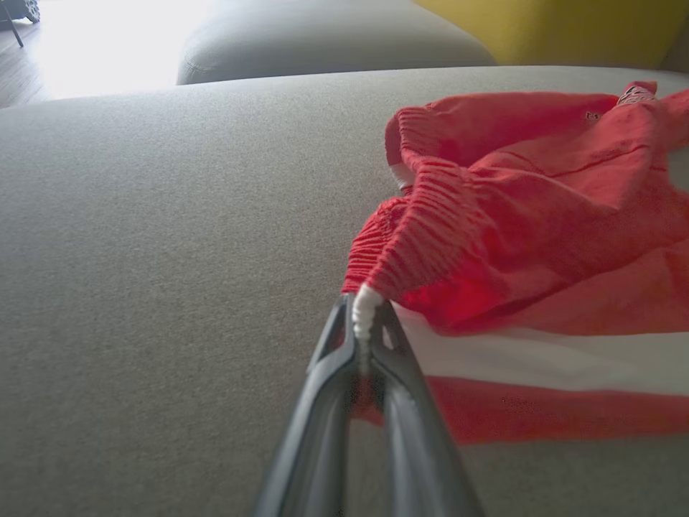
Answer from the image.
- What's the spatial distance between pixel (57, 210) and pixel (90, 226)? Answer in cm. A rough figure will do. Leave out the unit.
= 3
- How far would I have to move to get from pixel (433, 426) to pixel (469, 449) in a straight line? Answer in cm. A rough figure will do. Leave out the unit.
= 9
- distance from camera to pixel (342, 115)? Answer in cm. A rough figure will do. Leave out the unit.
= 29
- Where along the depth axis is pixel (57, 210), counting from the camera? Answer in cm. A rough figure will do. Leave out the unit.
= 21
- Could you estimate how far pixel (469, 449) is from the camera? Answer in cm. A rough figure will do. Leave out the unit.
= 13
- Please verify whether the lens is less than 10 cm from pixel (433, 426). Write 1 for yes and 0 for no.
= 1
